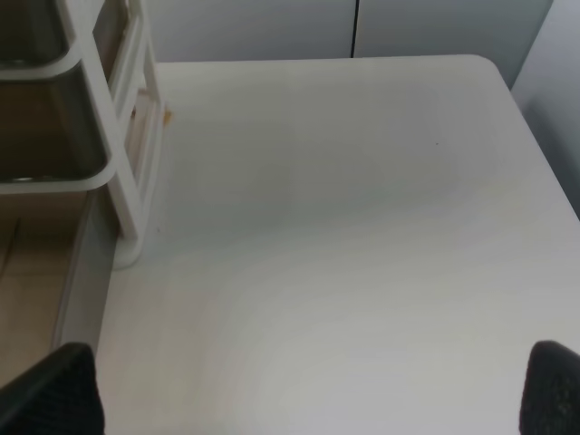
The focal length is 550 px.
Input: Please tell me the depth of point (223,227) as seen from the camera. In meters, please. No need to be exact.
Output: 0.48 m.
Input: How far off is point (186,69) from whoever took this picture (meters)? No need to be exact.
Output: 0.62 m.
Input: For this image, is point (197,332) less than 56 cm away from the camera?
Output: Yes.
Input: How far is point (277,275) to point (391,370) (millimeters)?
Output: 115 mm.
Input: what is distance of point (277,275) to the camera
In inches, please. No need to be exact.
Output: 18 in.
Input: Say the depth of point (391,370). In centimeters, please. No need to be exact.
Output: 40 cm.
